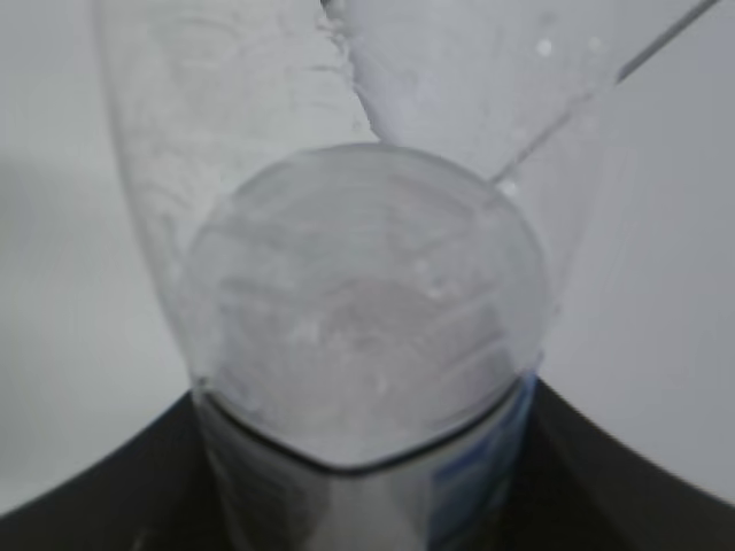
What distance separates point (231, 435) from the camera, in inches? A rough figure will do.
Roughly 4 in.
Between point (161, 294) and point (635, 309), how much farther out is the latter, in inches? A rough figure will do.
Roughly 2 in.
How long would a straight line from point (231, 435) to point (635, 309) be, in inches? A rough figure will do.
Roughly 12 in.
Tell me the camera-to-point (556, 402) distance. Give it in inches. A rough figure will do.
Roughly 4 in.
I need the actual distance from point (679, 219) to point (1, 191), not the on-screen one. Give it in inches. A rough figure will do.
Roughly 14 in.
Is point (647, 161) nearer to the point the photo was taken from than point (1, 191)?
No.
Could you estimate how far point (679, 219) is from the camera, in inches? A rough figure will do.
Roughly 12 in.
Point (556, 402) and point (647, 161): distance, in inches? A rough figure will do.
Roughly 11 in.
